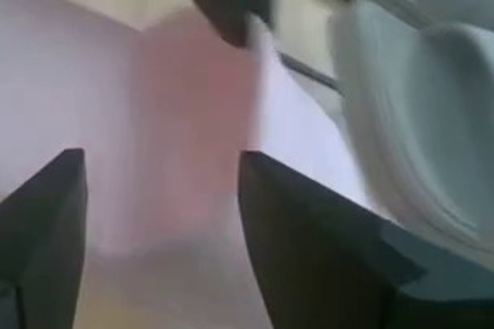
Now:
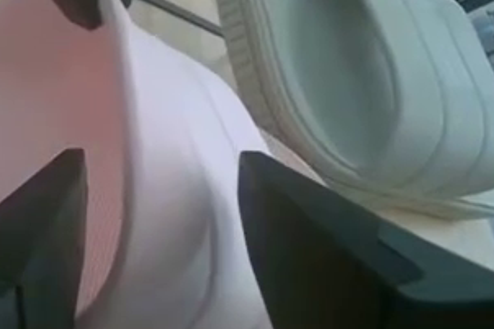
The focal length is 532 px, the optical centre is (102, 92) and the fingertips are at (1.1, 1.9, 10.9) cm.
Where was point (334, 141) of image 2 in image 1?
[453, 200]
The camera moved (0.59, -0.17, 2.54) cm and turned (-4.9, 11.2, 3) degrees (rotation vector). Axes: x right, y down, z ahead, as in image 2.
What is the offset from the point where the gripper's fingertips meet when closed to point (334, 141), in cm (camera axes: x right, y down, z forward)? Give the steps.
Match in image 1: (453, 200)
Lens distortion: small, but the point shifts too little to triangulate reliably
Depth by eye ≈ 20.2 cm
Right of the camera = (x − centre x) × depth ÷ focal length = (334 − 102) × 20.2 ÷ 532 = 8.8 cm
Down from the camera = (y − centre y) × depth ÷ focal length = (141 − 92) × 20.2 ÷ 532 = 1.9 cm
Offset = (right, down, depth) − fingertips = (8.8, 1.9, 20.2) − (1.1, 1.9, 10.9) = (7.7, 0.0, 9.3) cm
If I closed now, would that point be between the fingertips? no
